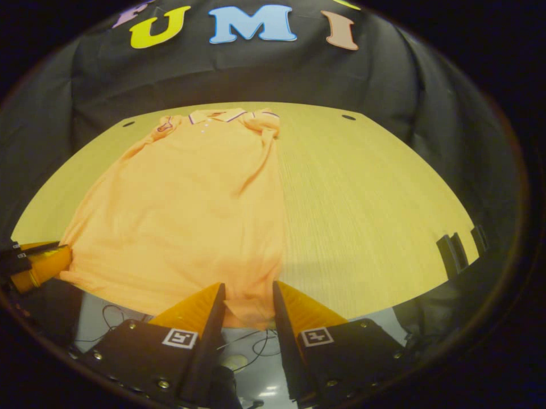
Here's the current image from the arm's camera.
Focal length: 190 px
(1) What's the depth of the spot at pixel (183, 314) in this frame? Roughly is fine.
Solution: ~8 cm
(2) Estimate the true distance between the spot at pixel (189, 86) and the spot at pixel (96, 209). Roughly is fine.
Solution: ~69 cm
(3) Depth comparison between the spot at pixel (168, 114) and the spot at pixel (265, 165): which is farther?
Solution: The spot at pixel (168, 114)
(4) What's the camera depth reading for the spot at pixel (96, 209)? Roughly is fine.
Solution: ~18 cm
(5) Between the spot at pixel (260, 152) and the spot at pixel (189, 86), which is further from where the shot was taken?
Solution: The spot at pixel (189, 86)
